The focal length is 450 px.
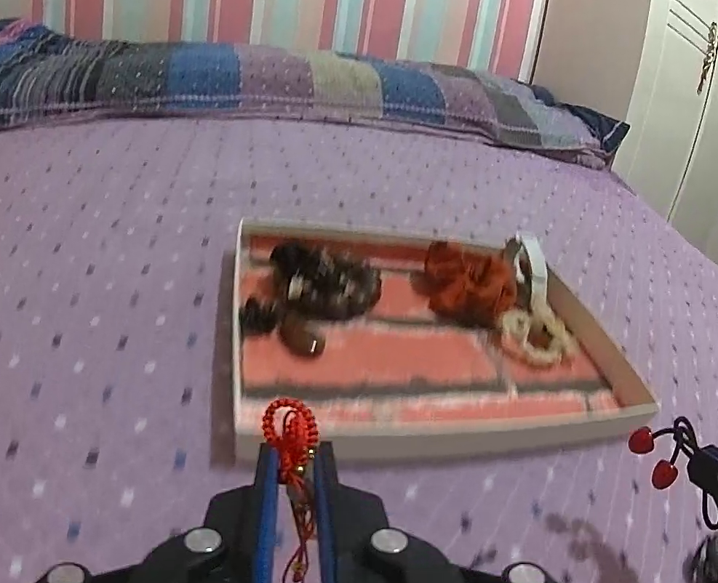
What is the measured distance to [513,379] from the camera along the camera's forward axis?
0.345 meters

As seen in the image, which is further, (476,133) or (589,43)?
(589,43)

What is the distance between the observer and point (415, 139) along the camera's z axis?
0.978m

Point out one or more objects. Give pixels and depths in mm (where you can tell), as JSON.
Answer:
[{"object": "red beaded bracelet", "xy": [289, 427]}, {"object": "white tray", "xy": [437, 438], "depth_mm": 248}, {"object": "striped pillow", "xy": [219, 78], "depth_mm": 880}]

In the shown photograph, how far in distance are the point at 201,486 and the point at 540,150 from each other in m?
1.241

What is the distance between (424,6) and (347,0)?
0.952 ft

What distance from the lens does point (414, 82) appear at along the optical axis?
1035mm

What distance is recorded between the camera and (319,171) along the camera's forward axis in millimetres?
653

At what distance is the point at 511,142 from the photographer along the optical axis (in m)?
1.128

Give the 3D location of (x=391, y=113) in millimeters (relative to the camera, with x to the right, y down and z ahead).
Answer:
(85, -421, 1004)

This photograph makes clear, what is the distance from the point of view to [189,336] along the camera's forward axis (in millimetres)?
310

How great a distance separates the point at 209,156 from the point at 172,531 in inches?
23.66

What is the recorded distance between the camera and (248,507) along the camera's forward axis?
8.0 cm

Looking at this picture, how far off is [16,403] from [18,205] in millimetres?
363

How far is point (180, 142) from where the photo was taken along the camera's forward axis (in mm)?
709

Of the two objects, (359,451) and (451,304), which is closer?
(359,451)

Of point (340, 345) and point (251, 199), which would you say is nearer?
point (340, 345)

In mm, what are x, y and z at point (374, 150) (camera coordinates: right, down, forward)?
(34, -270, 832)
